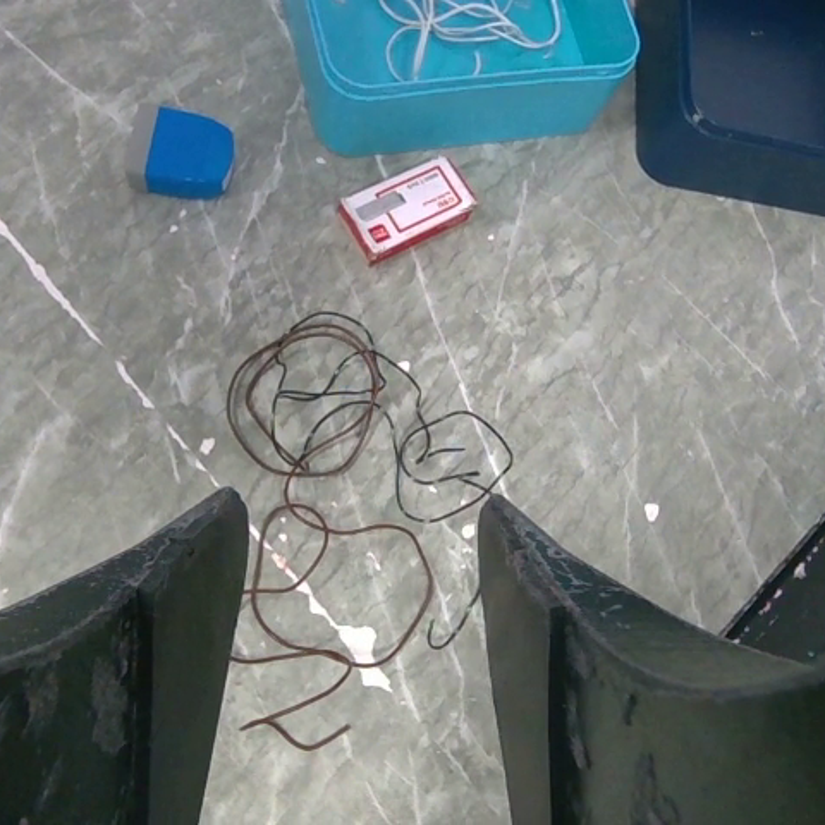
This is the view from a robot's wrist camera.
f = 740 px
Tell me the move, in the camera's own directions (left/right, up/down, forward/back), that brings the teal bin seen at (497, 93) to where the red-and-white box seen at (421, 201) is. [millimeters] Use signs: + is right and down and forward. Return JSON. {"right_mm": -41, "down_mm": 57, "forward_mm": 10}
Considering only width, is the red-and-white box seen at (421, 201) narrow enough to pass between fingers opened to 50 mm? Return JSON. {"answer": true}
